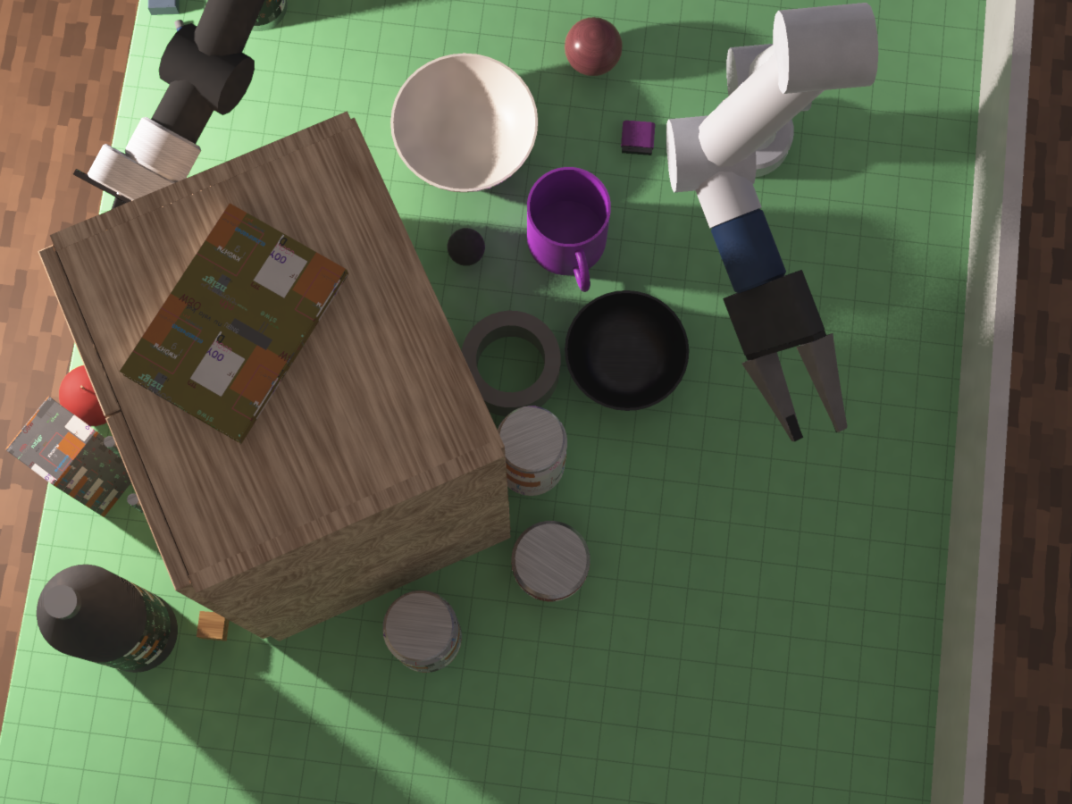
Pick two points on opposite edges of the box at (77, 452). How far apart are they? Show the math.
Real span ≈ 6.8 cm
Opposite edges: (53, 485), (95, 430)
Span in the image = sqrt((95 - 53)^2 + (485 - 430)^2) = 69 px
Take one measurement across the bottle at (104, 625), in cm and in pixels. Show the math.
Real span ≈ 8.3 cm
Opposite edges: (93, 661), (121, 577)
Span in the image = sqrt((121 - 93)^2 + (661 - 577)^2) = 89 px
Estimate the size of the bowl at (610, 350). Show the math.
Real span ≈ 13.7 cm
Opposite edges: (565, 350), (688, 350)
Span in the image = 688 - 565 = 123 px
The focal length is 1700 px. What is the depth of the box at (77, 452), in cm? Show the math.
Distance = focal length * real span / span in the image = 1700 * 6.8 / 69 = 167.5 cm
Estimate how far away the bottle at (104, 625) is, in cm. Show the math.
Distance = focal length * real span / span in the image = 1700 * 8.3 / 89 = 158.5 cm
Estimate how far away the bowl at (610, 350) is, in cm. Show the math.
Distance = focal length * real span / span in the image = 1700 * 13.7 / 123 = 189.3 cm
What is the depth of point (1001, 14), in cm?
192.2
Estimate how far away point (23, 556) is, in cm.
253.3
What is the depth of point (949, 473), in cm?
188.7
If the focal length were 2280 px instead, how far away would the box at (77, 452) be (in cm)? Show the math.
Distance = focal length * real span / span in the image = 2280 * 6.8 / 69 = 224.7 cm
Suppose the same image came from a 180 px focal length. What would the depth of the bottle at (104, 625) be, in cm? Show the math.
Distance = focal length * real span / span in the image = 180 * 8.3 / 89 = 16.8 cm
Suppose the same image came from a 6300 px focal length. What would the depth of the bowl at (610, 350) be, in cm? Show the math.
Distance = focal length * real span / span in the image = 6300 * 13.7 / 123 = 701.7 cm
